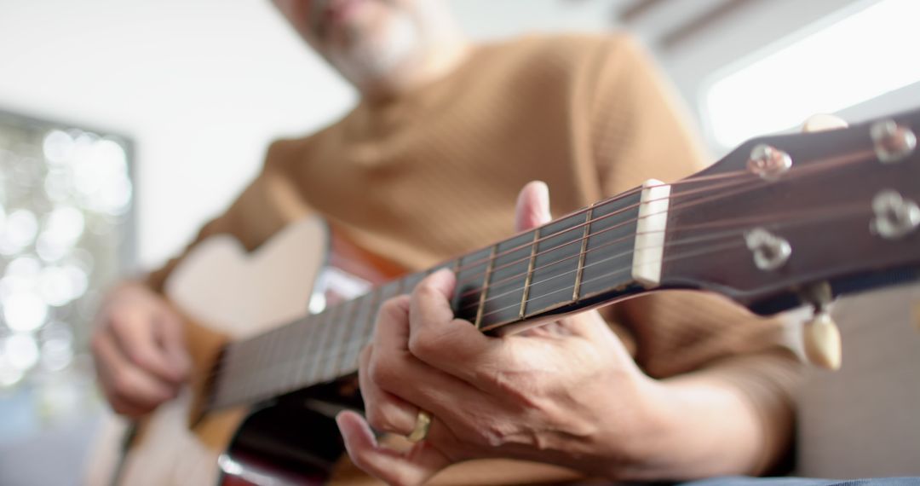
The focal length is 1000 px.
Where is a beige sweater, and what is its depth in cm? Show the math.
Position in the image: (480, 170)
Edges: (278, 141), (793, 362)
Size in pixels = sqrt((793 - 278)^2 + (362 - 141)^2) = 560 px
Real size: about 46.9 cm
Depth = focal length * real size / size in pixels = 1000 * 46.9 / 560 = 83.8 cm
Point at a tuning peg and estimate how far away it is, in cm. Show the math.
Position in the image: (820, 327)
Edges: (815, 284), (826, 368)
Size in pixels = sqrt((826 - 815)^2 + (368 - 284)^2) = 85 px
Real size: about 3.5 cm
Depth = focal length * real size / size in pixels = 1000 * 3.5 / 85 = 41.2 cm
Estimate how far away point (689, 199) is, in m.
0.447
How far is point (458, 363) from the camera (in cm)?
50.0
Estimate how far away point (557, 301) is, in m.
0.476
